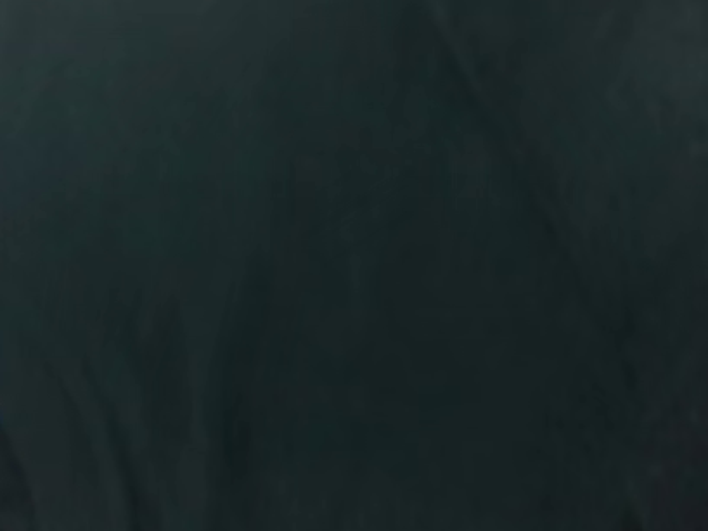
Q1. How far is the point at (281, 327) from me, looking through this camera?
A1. around 25.2 cm

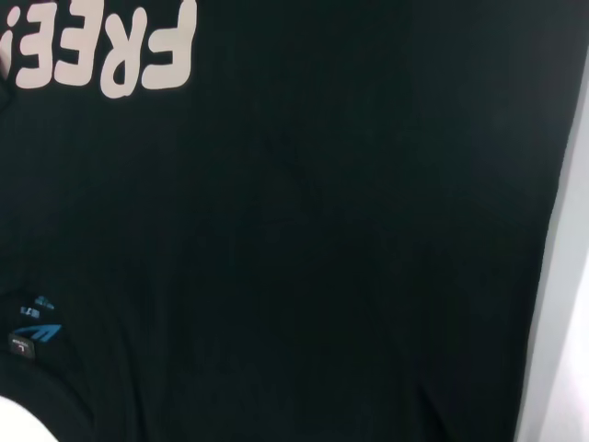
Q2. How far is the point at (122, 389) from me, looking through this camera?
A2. around 28.3 cm

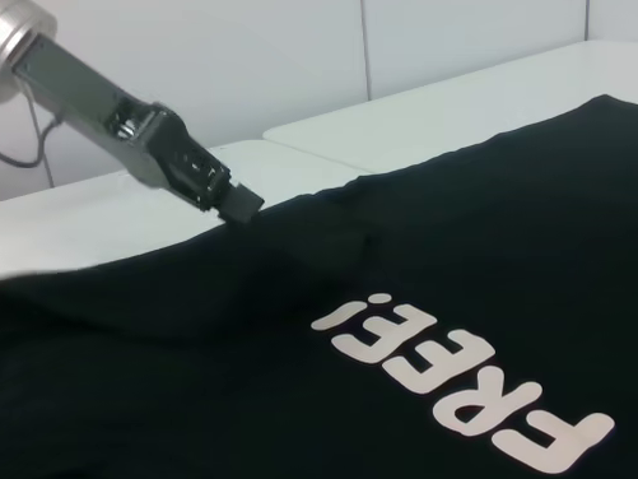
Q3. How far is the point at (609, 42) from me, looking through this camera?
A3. around 112.3 cm

